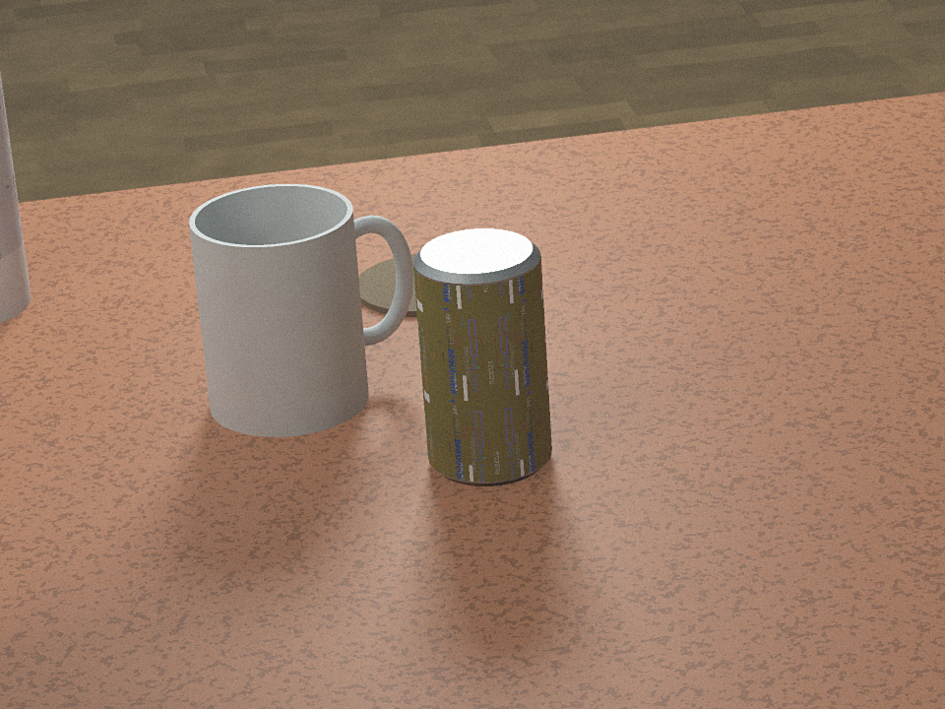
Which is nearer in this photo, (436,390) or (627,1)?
(436,390)

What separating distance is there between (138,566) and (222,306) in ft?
0.557

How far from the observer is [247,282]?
61.85 inches

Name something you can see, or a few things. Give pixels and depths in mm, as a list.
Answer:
- mug [287,306]: 1576 mm

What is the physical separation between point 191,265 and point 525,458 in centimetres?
37.6

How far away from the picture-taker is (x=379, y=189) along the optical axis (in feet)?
6.327

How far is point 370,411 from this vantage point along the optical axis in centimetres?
163.1

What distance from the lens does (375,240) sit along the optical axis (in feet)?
6.071

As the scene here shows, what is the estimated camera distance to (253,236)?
1649 mm

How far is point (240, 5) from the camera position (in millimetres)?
4359

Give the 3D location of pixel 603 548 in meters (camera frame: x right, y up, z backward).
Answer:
(0.066, -0.097, -1.473)

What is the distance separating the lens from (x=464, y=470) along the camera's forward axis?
5.037ft

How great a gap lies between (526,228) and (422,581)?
0.446 m

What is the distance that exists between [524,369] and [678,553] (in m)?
0.130

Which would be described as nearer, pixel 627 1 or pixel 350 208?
pixel 350 208

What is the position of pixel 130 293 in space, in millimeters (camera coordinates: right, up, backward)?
(-209, 37, -1799)

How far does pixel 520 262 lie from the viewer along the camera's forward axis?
149.8 cm
